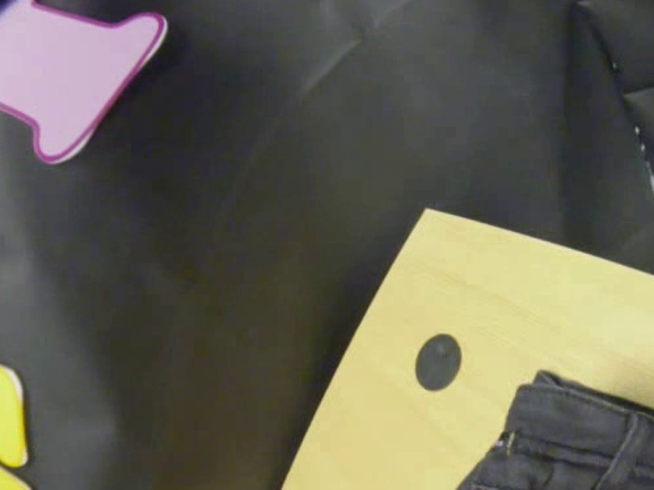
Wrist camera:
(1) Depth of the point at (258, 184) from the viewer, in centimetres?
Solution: The depth is 44.8 centimetres.
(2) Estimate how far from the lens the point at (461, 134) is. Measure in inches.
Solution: Estimated at 19.9 inches.
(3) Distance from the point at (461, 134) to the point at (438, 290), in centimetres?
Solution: It's about 24.2 centimetres.
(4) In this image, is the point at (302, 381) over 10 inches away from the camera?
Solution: Yep
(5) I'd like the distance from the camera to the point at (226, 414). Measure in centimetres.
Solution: Its depth is about 46.8 centimetres.
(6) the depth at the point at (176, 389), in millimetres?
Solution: The camera is 443 millimetres from the point at (176, 389).
